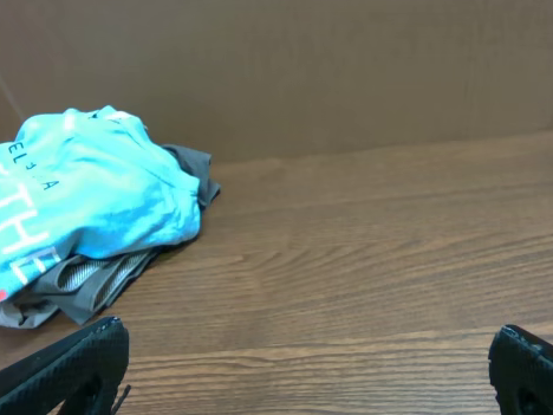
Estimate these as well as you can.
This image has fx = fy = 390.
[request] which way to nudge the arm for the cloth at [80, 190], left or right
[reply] Left
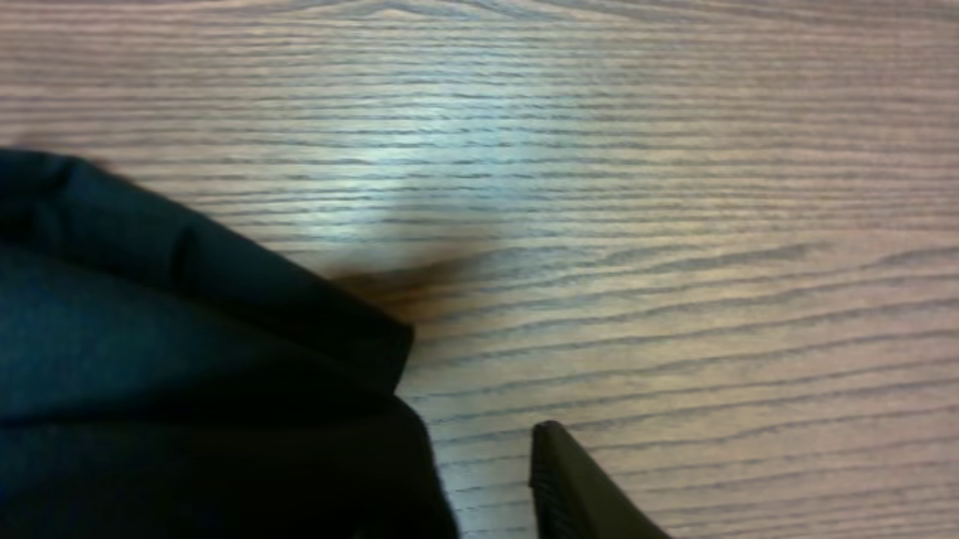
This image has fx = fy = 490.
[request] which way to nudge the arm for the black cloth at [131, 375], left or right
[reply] Left
